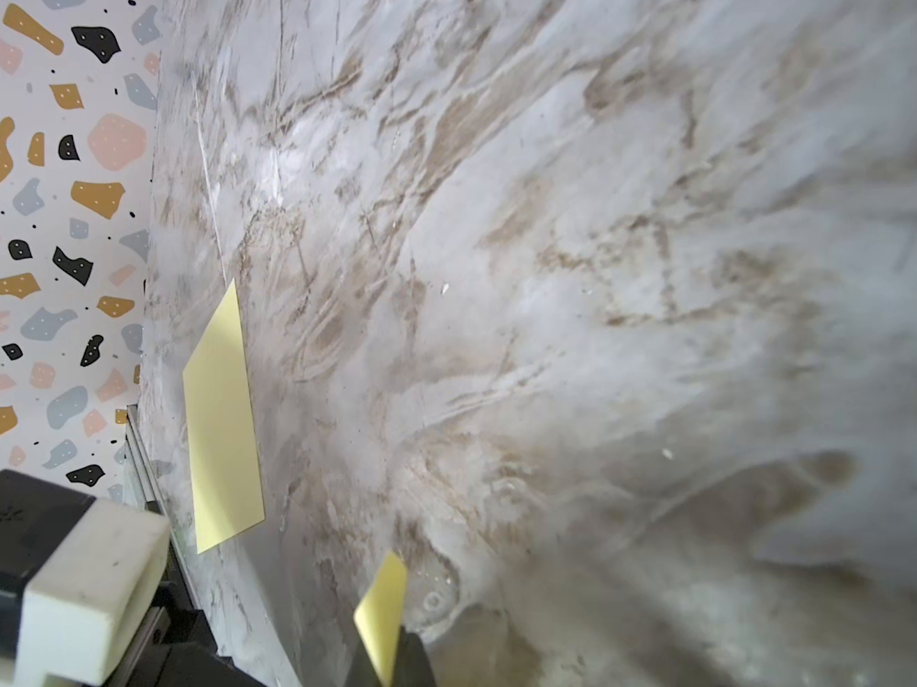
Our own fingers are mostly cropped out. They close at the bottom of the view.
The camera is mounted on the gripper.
Question: The yellow paper at pixel (222, 443) within 500mm of the fingers' ends?
Answer: Yep.

